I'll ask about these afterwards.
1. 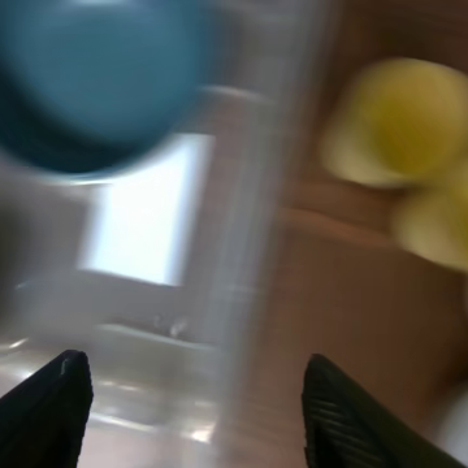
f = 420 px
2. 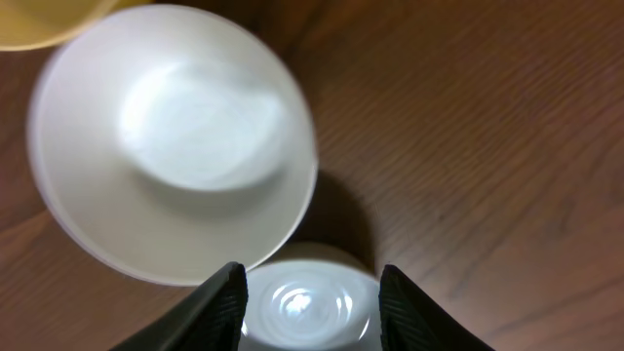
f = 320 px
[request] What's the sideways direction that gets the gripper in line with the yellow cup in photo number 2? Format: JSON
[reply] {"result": "left"}
